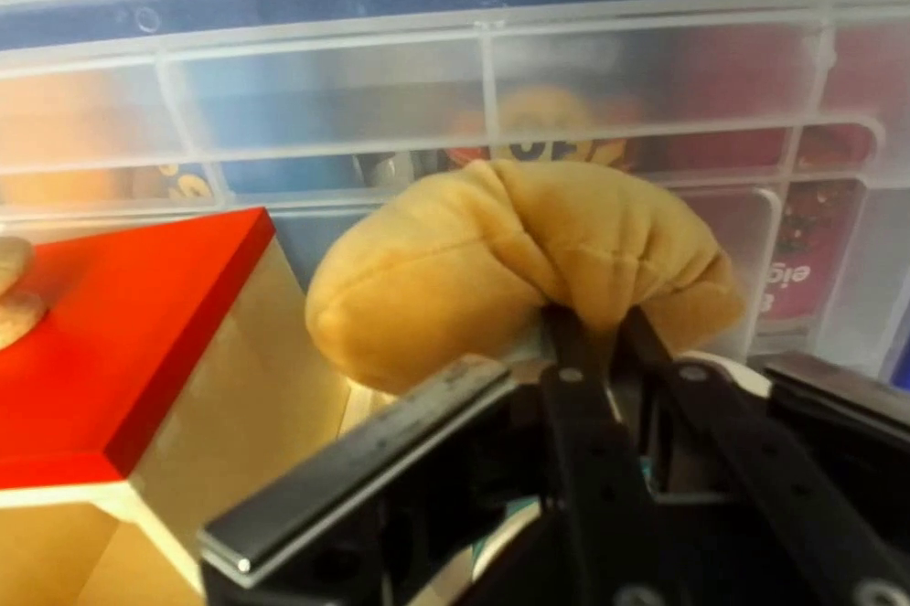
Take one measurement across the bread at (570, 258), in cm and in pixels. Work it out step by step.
Physical span ≈ 9.8 cm
Edge pixels: (306, 297), (715, 237)
Span in the image = √((715 - 306)² + (297 - 237)²) = 413 px
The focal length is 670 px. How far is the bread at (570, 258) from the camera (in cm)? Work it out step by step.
Depth = focal length × physical span / span in the image = 670 × 9.8 / 413 = 15.9 cm
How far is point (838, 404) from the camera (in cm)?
11.6
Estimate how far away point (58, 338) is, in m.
0.167
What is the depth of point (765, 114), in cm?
18.0
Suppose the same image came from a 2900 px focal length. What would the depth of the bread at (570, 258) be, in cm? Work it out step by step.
Depth = focal length × physical span / span in the image = 2900 × 9.8 / 413 = 68.8 cm
